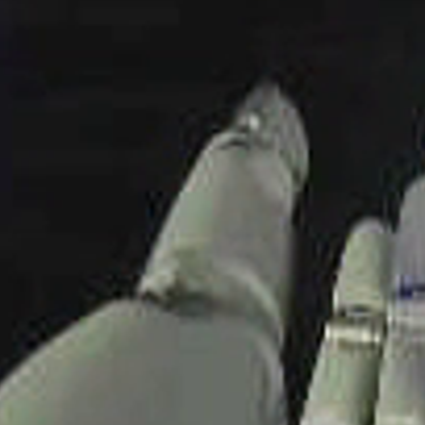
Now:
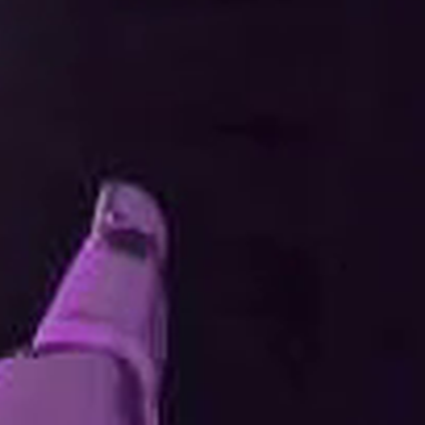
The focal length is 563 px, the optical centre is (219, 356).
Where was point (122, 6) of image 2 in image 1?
[36, 82]
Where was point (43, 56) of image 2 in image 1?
out of view
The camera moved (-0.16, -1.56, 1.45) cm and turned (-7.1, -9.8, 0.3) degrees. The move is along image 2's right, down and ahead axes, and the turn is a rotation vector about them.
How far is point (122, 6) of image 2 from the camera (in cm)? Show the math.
Match in image 1: (36, 82)
Lens distortion: too large to triangulate
Depth ≈ 88.7 cm
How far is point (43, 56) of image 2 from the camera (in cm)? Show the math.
Match in image 1: out of view, so can't triangulate
Depth ≈ 93.9 cm
